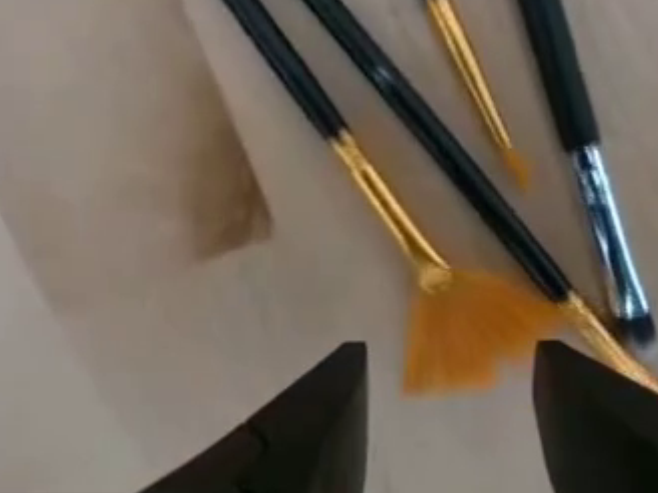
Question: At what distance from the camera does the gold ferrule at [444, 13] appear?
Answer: 0.104 metres.

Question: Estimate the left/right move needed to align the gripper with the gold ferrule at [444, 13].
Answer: 0.001 metres to the left.

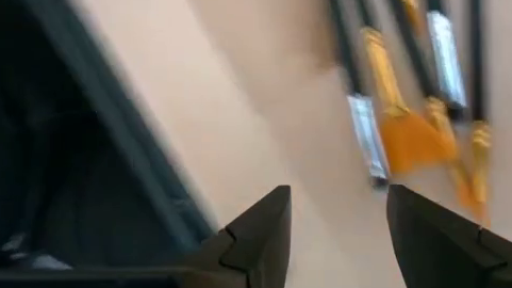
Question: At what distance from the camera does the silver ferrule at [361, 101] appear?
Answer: 0.129 metres.

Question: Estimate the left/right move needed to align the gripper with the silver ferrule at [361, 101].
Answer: 0.011 metres to the right.

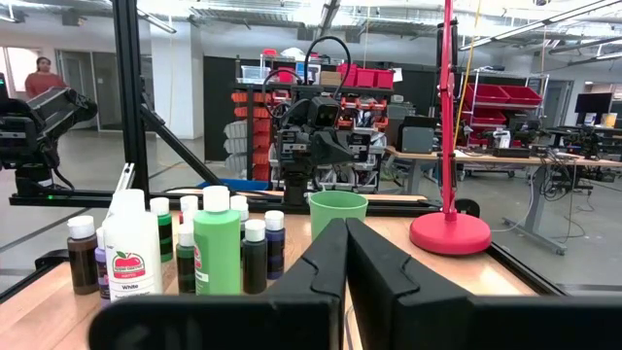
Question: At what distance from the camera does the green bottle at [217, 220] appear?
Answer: 0.325 metres.

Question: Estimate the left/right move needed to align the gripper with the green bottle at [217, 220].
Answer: 0.109 metres to the left.

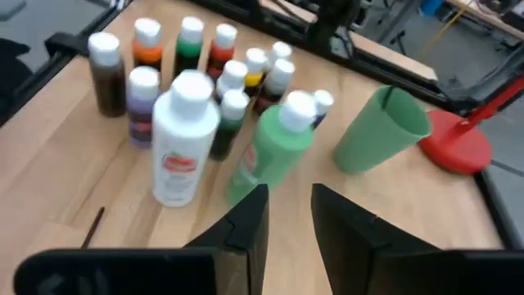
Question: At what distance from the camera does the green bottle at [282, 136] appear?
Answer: 0.216 metres.

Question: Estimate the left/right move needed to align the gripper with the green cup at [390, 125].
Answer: 0.138 metres to the right.

